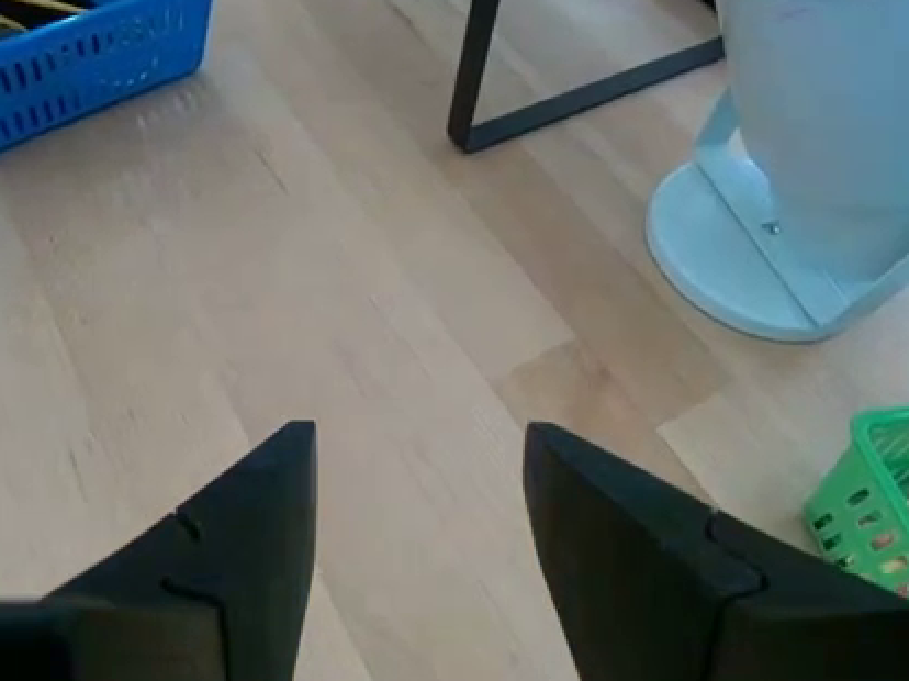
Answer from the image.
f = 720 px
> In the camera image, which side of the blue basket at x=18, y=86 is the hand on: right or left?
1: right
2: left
1
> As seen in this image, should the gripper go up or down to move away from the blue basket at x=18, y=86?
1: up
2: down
2
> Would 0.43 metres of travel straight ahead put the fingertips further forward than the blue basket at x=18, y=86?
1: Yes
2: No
1
